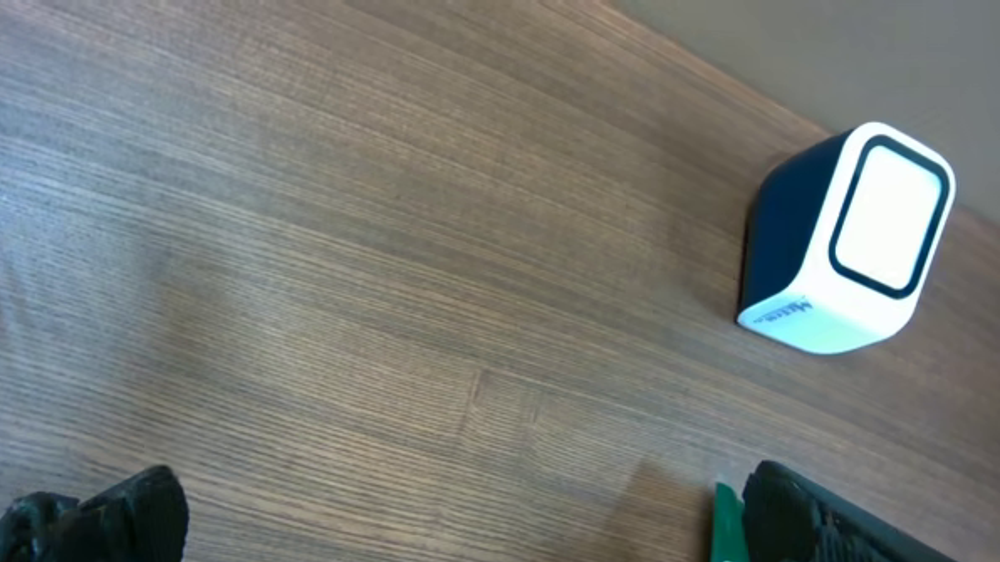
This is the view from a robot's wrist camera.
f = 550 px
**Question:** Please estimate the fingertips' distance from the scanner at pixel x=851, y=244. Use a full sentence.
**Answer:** The gap from the gripper tips to the scanner at pixel x=851, y=244 is around 31.7cm.

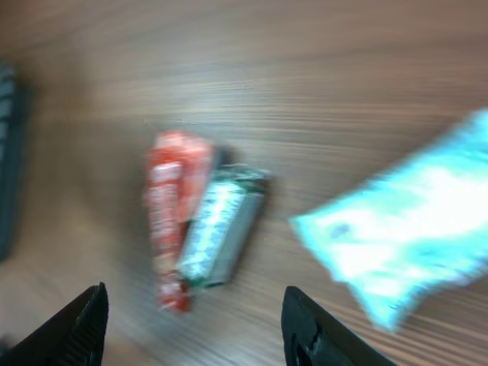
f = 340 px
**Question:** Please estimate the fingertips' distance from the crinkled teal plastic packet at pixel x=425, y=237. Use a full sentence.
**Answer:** The gap from the gripper tips to the crinkled teal plastic packet at pixel x=425, y=237 is around 14.5cm.

